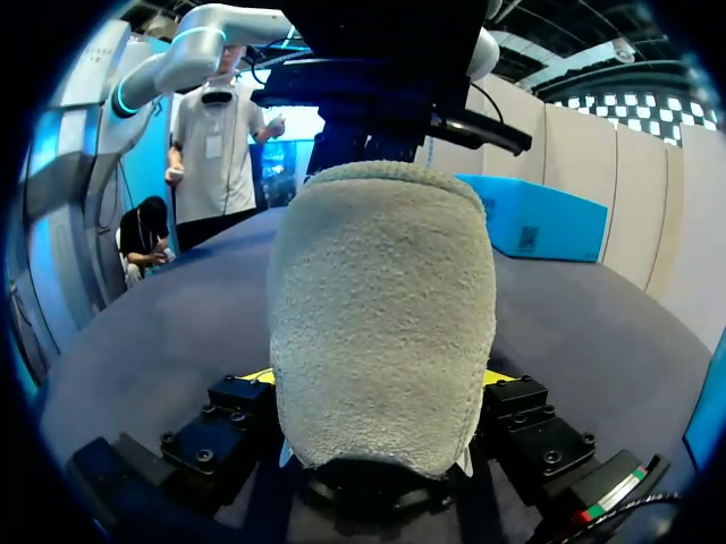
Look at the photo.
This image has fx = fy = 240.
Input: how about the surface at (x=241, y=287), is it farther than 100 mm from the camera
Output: yes
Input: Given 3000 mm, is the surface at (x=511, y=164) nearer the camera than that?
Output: yes
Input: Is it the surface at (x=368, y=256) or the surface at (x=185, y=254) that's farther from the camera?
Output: the surface at (x=185, y=254)
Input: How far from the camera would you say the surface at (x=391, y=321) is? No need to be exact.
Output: 51 mm
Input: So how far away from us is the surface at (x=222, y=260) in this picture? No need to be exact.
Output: 337 mm
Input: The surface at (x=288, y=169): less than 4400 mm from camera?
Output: yes
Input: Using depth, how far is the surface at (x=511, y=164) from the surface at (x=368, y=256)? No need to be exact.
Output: 2120 mm
